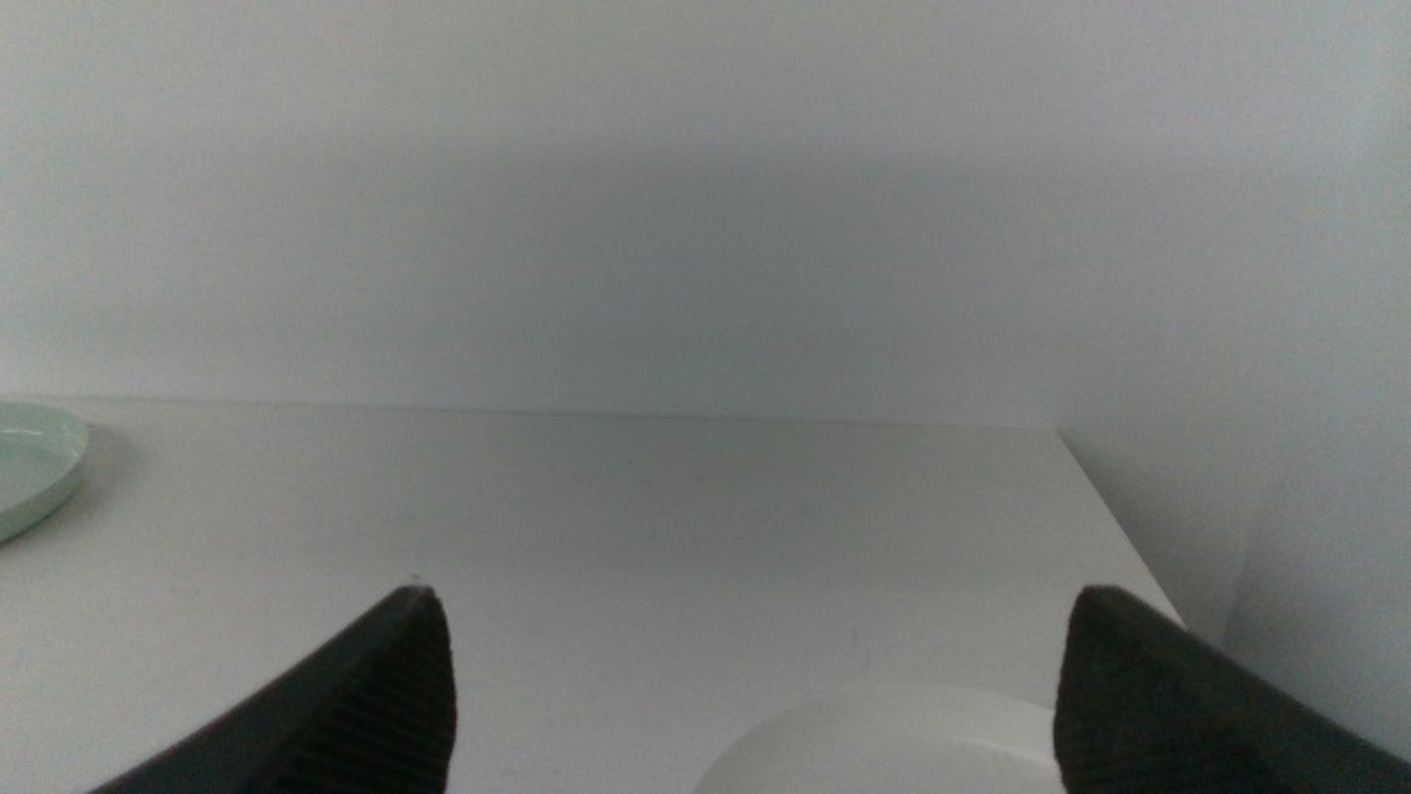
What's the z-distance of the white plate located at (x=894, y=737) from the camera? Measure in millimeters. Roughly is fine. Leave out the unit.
376
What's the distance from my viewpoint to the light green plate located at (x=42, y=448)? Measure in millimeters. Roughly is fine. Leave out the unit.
560
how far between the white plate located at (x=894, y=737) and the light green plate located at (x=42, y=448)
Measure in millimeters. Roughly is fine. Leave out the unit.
488
